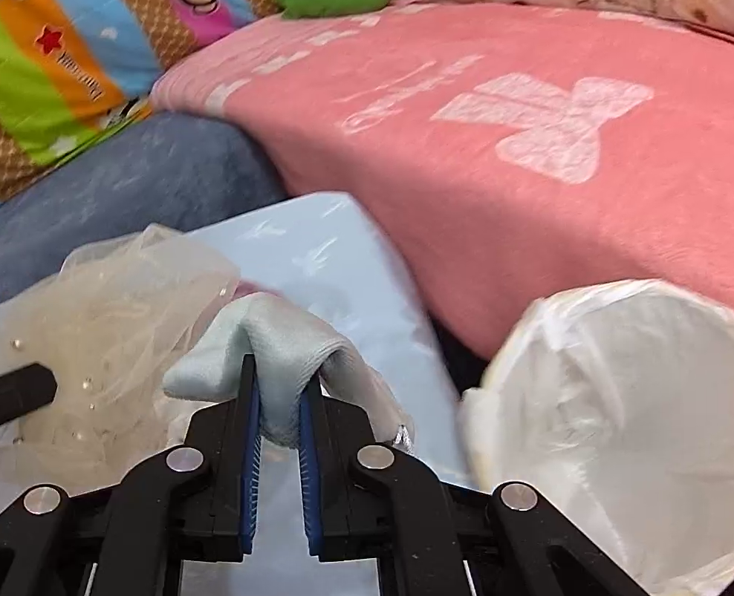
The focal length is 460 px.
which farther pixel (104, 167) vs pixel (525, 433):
pixel (104, 167)
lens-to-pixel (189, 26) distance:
93.6 cm
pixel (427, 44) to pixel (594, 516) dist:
77.2 cm
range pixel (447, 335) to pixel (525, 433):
20.1 cm
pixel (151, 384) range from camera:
15.7 cm
